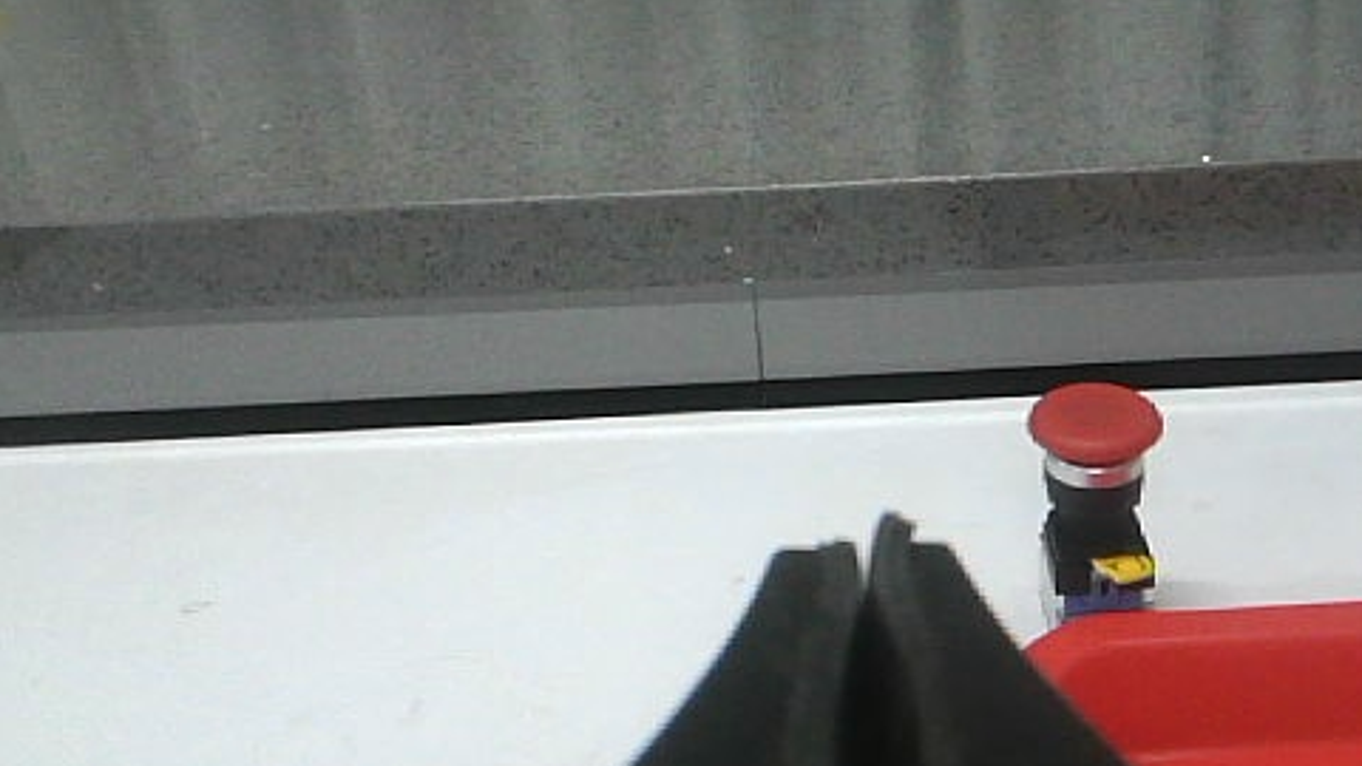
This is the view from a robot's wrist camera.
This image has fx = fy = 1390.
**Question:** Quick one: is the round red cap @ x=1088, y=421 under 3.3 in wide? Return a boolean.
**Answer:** true

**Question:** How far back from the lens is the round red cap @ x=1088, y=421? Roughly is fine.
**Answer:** 0.40 m

